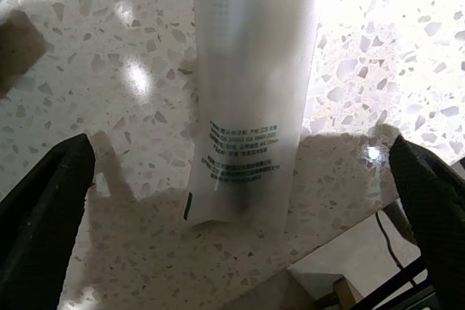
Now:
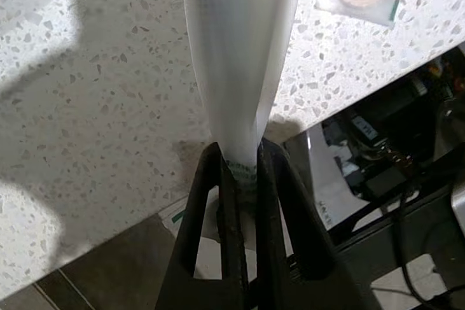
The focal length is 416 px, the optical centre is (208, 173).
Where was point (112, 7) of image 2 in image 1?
[133, 48]
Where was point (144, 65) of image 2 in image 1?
[191, 123]
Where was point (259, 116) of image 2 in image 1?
moved
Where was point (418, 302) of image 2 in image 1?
out of view
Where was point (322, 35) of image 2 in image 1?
out of view
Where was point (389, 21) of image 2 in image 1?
out of view
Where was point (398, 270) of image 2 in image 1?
out of view
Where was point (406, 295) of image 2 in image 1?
out of view
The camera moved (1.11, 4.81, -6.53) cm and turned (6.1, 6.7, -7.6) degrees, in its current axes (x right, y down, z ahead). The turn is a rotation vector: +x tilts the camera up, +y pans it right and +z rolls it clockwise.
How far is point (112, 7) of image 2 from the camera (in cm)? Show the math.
In image 1: (133, 48)
Lens distortion: small
Without the rotation = (133, 48) rotated by (-6.1, -6.7, 7.6) degrees = (99, 80)
Shift in y = 80 - 7 = 73 px
Pixels from centre = 80 - 173 = -93 px
Depth = (focal length * move down - pixels from centre * move ahead) / shift = (416 * 4.81 - (-93) * (-6.53)) / 73 = (2000.96 - 607.29) / 73 = 1393.67 / 73 = 19.1 cm
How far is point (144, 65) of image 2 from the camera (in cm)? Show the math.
In image 1: (191, 123)
Lens distortion: small
Without the rotation = (191, 123) rotated by (-6.1, -6.7, 7.6) degrees = (146, 162)
Shift in y = 162 - 65 = 97 px
Pixels from centre = 162 - 173 = -11 px
Depth = (focal length * move down - pixels from centre * move ahead) / shift = (416 * 4.81 - (-11) * (-6.53)) / 97 = (2000.96 - 71.83) / 97 = 1929.13 / 97 = 19.9 cm
